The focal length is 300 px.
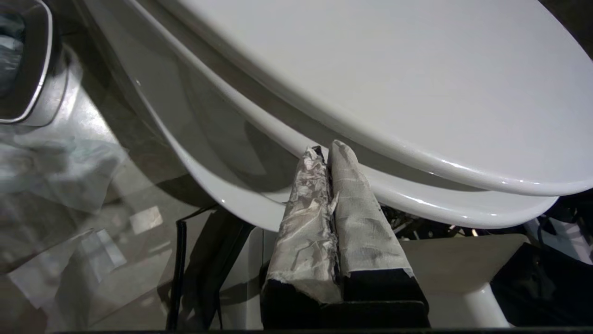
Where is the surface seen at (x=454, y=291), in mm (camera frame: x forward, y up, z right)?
(333, -136, 172)

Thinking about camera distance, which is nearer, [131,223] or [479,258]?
[479,258]

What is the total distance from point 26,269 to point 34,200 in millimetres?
146

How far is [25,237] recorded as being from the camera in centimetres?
61.6

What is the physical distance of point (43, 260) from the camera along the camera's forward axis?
635 millimetres

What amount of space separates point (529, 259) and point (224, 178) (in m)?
0.398

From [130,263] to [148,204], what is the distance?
0.485 feet

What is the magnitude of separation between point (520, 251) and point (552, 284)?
0.044m

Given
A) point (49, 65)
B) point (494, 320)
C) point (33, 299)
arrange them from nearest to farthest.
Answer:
point (494, 320)
point (49, 65)
point (33, 299)

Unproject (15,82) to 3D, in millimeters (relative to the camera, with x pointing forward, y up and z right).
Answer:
(391, 113, -374)

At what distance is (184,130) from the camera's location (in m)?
0.396

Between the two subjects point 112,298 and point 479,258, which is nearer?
point 479,258

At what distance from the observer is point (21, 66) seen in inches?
15.52

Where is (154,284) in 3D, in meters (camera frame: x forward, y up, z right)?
(0.734, -0.285, -0.359)

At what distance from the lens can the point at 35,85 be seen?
15.49 inches

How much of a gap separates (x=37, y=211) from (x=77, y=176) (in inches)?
3.99

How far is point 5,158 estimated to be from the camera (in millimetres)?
571

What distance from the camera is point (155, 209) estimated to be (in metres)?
0.706

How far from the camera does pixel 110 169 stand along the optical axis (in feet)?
2.148

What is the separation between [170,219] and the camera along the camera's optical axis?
722 millimetres

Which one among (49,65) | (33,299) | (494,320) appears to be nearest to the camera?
(494,320)

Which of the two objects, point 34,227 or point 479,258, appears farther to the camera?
point 34,227

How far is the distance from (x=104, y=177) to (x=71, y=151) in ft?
0.271
